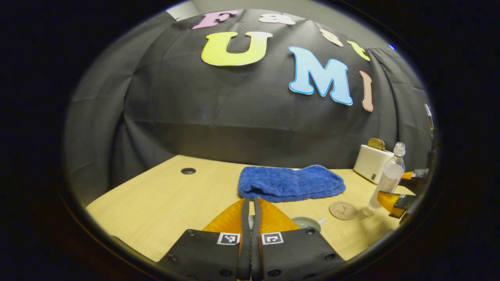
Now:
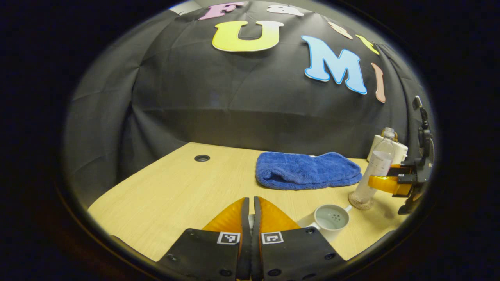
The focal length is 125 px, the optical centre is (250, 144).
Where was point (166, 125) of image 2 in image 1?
[155, 137]
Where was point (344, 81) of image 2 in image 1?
[329, 93]
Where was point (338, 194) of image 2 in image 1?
[319, 206]
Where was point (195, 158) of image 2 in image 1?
[182, 171]
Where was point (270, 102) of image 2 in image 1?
[254, 117]
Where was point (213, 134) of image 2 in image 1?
[199, 148]
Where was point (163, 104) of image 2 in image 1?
[153, 116]
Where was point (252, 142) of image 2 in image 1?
[237, 156]
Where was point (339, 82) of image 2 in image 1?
[323, 94]
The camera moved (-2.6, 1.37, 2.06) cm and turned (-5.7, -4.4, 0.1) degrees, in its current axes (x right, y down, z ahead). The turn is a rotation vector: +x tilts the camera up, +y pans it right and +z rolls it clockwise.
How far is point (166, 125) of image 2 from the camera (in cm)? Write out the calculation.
In image 1: (155, 137)
Lens distortion: too large to triangulate
Depth: about 51.3 cm
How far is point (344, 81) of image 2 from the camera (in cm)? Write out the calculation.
In image 1: (329, 93)
Lens distortion: too large to triangulate
Depth: about 39.1 cm
